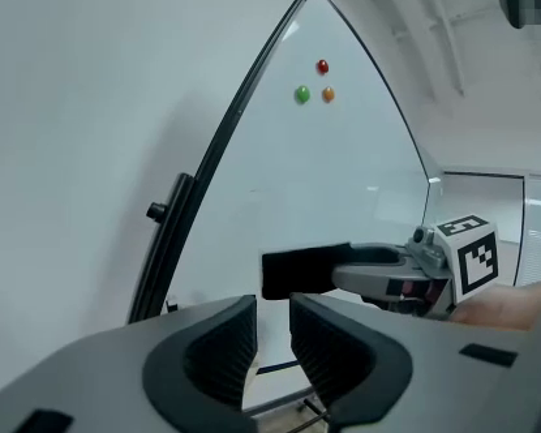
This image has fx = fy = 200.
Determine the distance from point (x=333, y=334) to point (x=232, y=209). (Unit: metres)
It comes to 0.226 metres.

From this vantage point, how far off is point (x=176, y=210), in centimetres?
The depth is 22.2 centimetres.

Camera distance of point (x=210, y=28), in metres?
Approximately 0.440 metres.

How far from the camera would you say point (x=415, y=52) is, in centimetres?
About 143.8 centimetres.

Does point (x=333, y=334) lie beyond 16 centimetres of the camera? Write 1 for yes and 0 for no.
0

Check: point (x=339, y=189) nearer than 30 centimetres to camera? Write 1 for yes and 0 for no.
0

